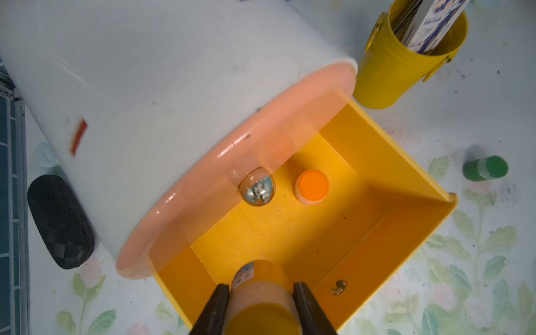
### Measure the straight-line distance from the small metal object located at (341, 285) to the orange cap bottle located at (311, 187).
It's about 9.6 cm.

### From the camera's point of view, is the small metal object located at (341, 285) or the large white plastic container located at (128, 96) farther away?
The more distant is the small metal object.

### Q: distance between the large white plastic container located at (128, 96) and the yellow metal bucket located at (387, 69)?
Estimated: 31.7 cm.

